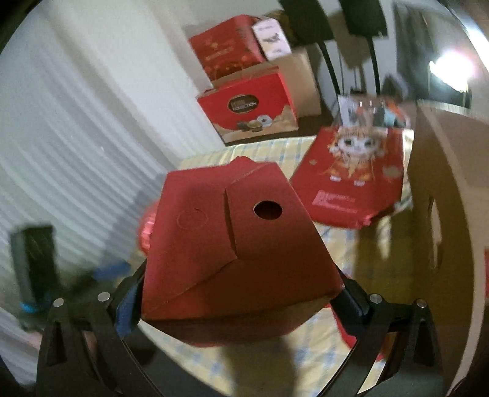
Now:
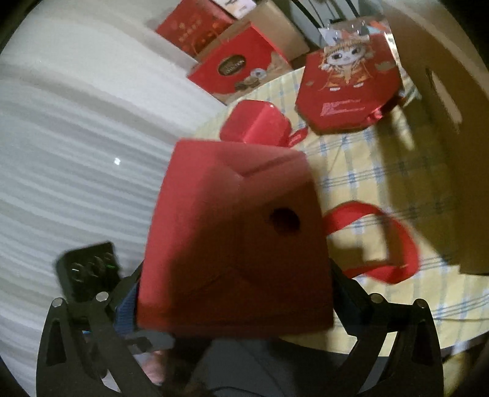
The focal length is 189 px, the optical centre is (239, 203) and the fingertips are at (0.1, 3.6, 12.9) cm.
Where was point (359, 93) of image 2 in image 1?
[357, 193]
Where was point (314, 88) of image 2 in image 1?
[315, 169]
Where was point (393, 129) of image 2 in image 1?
[375, 234]
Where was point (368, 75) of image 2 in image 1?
[372, 176]
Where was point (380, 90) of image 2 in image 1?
[378, 198]
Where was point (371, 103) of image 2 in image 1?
[365, 208]
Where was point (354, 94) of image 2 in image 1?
[352, 192]
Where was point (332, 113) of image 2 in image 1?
[323, 206]
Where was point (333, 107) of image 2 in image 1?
[327, 199]
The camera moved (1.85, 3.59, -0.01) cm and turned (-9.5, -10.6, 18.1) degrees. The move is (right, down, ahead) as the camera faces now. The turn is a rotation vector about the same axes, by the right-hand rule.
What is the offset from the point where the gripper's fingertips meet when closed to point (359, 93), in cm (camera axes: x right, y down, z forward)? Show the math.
Same point in image 1: (357, 193)
Lens distortion: too large to triangulate
Depth by eye ≈ 15.1 cm
Right of the camera ≈ 13.3 cm
Down from the camera ≈ -12.2 cm
From the fingertips = (right, down, depth) − fingertips = (13.3, -12.2, 15.1) − (0.1, 3.6, 12.9) = (13.2, -15.8, 2.2) cm
Between the fingers? no
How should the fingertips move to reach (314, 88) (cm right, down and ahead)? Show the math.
Same point in image 1: (315, 169)
Lens distortion: too large to triangulate
Depth by eye ≈ 20.7 cm
Right of the camera ≈ 10.2 cm
Down from the camera ≈ -15.6 cm
From the fingertips = (right, down, depth) − fingertips = (10.2, -15.6, 20.7) − (0.1, 3.6, 12.9) = (10.1, -19.2, 7.8) cm
Between the fingers? no
